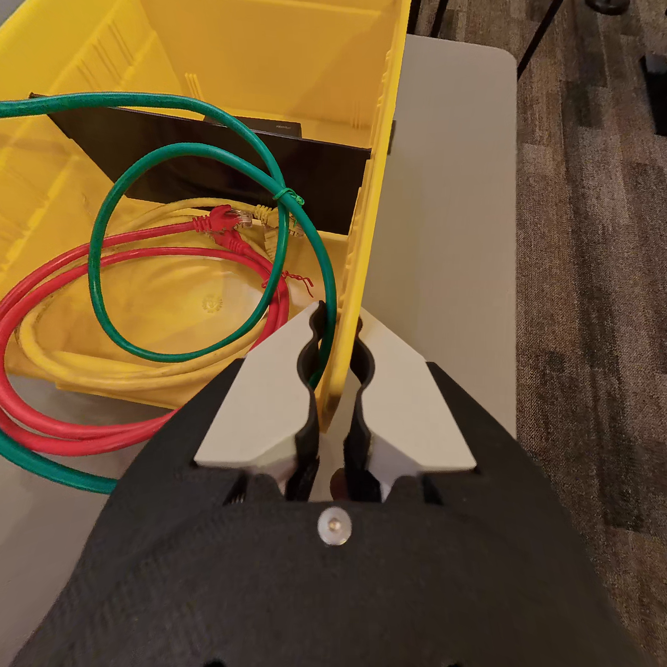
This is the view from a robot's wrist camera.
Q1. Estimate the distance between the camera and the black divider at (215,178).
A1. Approx. 19.1 centimeters

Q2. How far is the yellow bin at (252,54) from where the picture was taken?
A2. Approx. 23.0 centimeters

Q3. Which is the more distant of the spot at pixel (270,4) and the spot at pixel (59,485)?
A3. The spot at pixel (270,4)

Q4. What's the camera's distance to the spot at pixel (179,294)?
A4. Approx. 20.9 centimeters

